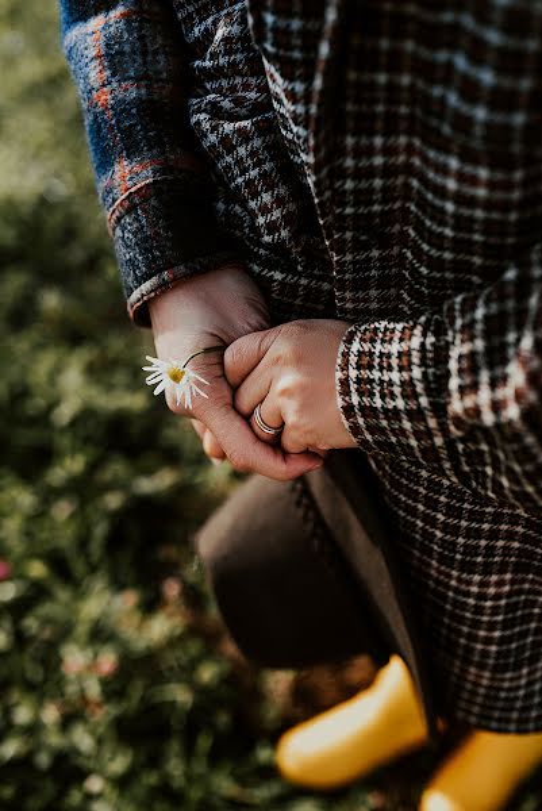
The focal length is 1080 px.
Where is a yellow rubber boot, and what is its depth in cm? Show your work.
Location: (356, 733)
Edges: (284, 777), (416, 696)
Span in the image = √((416 - 284)² + (777 - 696)²) = 155 px
Physical span ≈ 19.0 cm
Depth = focal length · physical span / span in the image = 1080 · 19.0 / 155 = 132.4 cm
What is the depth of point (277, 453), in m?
0.907
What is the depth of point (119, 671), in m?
1.395
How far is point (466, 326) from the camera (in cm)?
75.1
